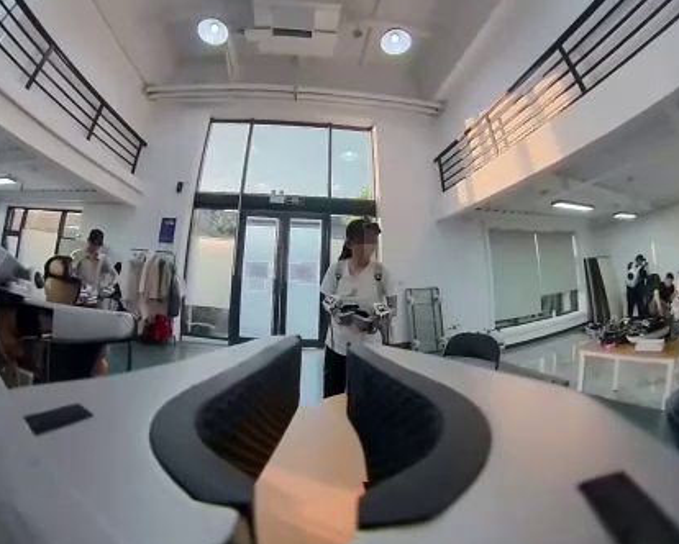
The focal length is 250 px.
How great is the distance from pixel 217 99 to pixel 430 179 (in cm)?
434.3

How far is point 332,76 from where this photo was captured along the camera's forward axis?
396.6 centimetres

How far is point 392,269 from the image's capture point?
4144 millimetres

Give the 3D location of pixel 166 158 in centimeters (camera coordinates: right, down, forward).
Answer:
(-317.6, -196.3, 359.1)

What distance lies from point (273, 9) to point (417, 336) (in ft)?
18.329

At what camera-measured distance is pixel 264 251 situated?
4139mm

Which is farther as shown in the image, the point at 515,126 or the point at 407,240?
the point at 407,240

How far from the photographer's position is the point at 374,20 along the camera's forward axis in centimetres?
295.6

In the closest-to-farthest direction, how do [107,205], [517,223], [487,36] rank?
[487,36]
[107,205]
[517,223]

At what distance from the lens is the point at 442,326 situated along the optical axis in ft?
13.648

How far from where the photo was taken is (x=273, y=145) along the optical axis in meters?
4.168

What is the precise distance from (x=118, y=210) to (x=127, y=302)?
1.698 metres

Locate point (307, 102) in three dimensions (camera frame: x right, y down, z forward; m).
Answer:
(-0.599, -3.234, 4.007)

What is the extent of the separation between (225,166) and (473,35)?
15.657ft

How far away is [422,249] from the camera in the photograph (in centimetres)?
423.7

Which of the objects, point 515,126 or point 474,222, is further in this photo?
point 474,222

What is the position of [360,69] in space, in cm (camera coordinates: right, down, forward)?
(48.7, -415.4, 406.2)

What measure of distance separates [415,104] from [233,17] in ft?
12.444

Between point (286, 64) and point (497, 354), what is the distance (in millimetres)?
5641

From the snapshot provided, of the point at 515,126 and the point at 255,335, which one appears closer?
the point at 515,126

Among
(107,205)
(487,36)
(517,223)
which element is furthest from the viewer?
(517,223)

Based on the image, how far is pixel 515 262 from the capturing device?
15.396 ft

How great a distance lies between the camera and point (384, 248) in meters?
4.149
